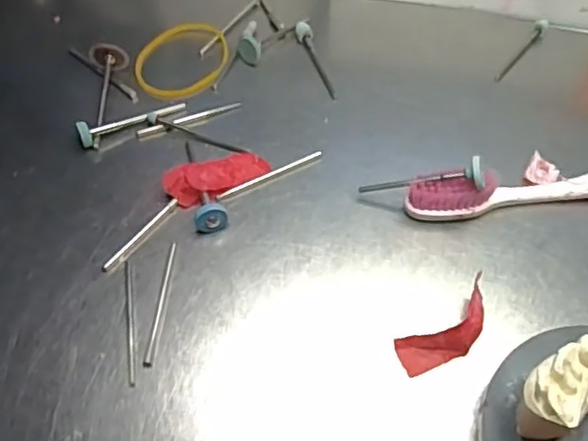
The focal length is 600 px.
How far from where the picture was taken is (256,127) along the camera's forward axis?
23.8cm

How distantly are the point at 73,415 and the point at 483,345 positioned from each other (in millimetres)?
127

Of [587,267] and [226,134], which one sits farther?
[226,134]

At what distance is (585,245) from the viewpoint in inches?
8.18

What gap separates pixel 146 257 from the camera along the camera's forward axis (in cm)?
20.5

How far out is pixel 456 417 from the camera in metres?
0.176

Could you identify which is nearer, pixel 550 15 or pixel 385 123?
pixel 385 123

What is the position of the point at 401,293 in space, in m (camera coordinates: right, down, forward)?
(0.035, 0.024, 0.197)

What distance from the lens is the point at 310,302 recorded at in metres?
0.195

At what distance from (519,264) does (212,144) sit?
0.398 feet

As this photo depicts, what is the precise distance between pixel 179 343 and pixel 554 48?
0.214 m

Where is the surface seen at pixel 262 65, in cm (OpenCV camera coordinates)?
(-1.4, -6.7, 25.9)

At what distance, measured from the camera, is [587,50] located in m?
0.282

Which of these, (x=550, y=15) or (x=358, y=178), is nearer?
(x=358, y=178)

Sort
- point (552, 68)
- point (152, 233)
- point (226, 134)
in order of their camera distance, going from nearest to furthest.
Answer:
point (152, 233) → point (226, 134) → point (552, 68)

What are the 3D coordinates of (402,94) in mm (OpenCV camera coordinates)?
(45, -52, 249)

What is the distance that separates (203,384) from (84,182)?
0.310ft

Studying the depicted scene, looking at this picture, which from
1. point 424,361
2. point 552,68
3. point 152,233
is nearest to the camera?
point 424,361

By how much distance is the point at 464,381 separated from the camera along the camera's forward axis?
0.181m

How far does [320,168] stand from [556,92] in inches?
4.36

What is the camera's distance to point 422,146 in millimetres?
233

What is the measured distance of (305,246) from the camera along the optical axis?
0.682 feet
